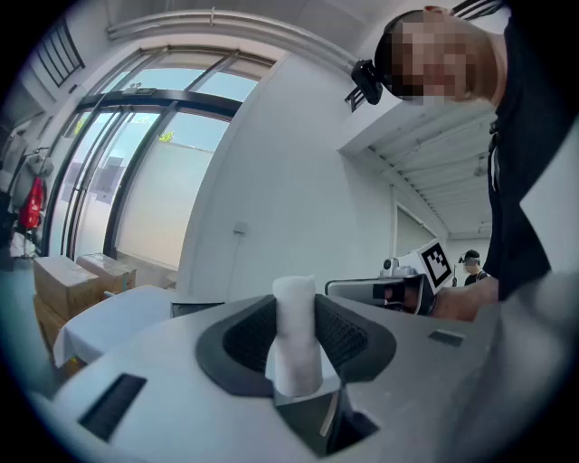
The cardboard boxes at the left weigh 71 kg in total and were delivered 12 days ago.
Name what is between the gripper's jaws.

A white cylinder

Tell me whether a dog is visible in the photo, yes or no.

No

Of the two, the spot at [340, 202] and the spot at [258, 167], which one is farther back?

the spot at [340, 202]

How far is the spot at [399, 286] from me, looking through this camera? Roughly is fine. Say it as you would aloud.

six inches

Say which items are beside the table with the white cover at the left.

Cardboard boxes

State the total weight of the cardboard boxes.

The cardboard boxes weigh 71 kg in total.

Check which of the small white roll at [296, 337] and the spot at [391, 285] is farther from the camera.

the spot at [391, 285]

